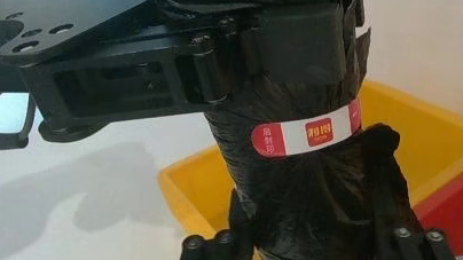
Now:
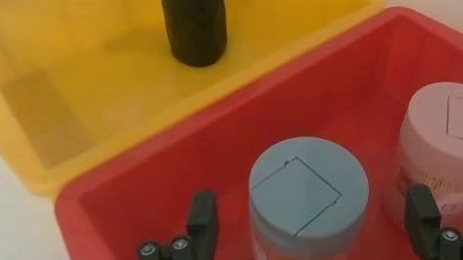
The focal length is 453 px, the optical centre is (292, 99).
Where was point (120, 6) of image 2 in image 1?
hidden
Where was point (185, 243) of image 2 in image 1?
on the gripper
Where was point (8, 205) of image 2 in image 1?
out of view
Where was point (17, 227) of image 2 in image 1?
out of view
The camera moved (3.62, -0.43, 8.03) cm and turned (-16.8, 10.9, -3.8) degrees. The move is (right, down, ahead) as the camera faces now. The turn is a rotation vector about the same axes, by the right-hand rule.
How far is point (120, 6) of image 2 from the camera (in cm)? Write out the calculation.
In image 1: hidden, so can't triangulate
Estimated depth ≈ 38.4 cm
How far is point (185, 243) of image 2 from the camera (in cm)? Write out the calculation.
In image 1: it moves with the camera, so can't triangulate
Estimated depth ≈ 14.7 cm
